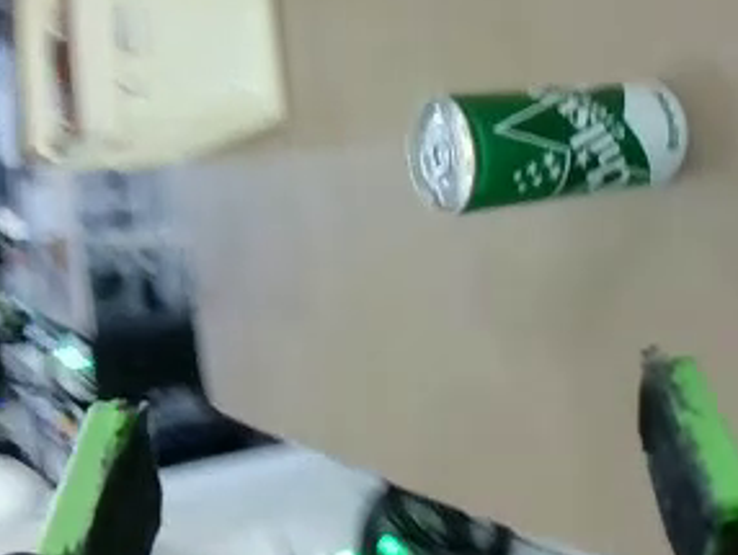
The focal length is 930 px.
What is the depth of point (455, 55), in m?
0.620
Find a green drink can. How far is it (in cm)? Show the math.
Pixel: (486, 151)
Endpoints: (544, 88), (551, 196)
Size in pixels = sqrt((551 - 544)**2 + (196 - 88)**2) = 108 px
Real size ~ 4.8 cm
Depth = focal length * real size / size in pixels = 930 * 4.8 / 108 = 41.3 cm
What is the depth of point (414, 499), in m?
0.937
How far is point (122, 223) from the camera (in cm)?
426.8
